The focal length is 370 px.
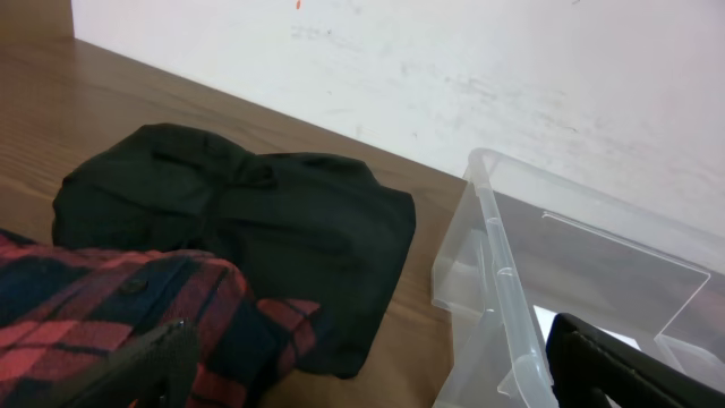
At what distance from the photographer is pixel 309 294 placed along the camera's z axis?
25.8 cm

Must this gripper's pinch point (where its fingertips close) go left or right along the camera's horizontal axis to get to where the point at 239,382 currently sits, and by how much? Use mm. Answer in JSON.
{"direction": "left", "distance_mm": 58}

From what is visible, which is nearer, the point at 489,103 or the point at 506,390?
the point at 506,390

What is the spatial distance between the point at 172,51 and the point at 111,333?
568 millimetres

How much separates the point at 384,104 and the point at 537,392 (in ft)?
1.63

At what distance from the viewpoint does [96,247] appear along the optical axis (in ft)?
0.81

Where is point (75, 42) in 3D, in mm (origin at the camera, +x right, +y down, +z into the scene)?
(-464, -260, 583)

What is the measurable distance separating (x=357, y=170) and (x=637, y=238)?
308mm

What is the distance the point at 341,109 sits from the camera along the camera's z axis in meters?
0.59

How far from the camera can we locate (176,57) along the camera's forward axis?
59.2 cm

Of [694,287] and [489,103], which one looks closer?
[694,287]

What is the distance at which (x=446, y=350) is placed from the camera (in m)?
0.31

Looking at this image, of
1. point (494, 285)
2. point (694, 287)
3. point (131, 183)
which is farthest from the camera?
point (694, 287)

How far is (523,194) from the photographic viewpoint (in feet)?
1.22

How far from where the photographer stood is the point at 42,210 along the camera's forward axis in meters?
0.30

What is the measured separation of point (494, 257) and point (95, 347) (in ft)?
0.63

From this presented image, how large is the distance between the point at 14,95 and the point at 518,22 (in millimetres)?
627

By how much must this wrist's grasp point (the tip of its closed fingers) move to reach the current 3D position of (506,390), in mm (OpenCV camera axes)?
(60, 43, 56)

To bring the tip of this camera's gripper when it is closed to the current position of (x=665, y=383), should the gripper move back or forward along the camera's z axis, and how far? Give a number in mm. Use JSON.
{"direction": "back", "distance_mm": 36}

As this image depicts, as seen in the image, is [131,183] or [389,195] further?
[389,195]

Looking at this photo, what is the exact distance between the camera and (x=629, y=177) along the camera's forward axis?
0.57 meters

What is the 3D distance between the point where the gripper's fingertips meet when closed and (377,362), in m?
0.21

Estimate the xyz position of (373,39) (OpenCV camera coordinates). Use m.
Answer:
(0.012, -0.241, 0.534)

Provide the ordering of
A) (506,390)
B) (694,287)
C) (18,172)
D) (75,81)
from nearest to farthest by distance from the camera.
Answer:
(506,390)
(18,172)
(694,287)
(75,81)

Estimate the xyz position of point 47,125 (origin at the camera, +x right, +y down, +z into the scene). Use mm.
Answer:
(-345, -86, 394)

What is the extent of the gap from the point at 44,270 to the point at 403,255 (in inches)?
9.93

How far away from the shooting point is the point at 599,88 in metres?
0.52
